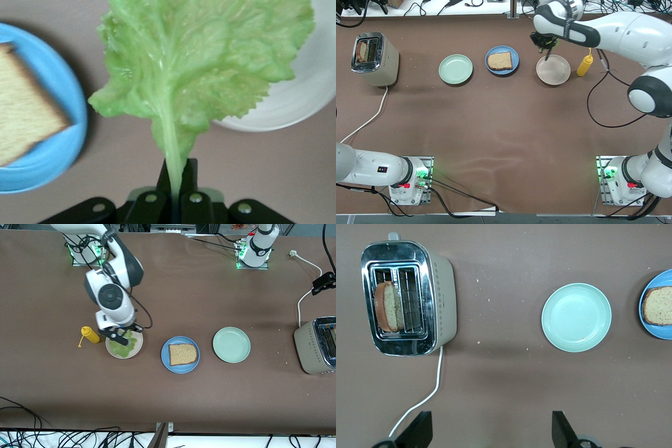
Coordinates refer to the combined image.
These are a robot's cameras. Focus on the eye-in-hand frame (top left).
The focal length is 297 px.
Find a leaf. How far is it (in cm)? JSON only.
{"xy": [200, 37], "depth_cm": 13.7}
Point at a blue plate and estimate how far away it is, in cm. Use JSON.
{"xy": [62, 148], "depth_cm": 34.3}
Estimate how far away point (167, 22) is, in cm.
13.6
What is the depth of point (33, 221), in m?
0.385
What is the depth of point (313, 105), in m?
0.347
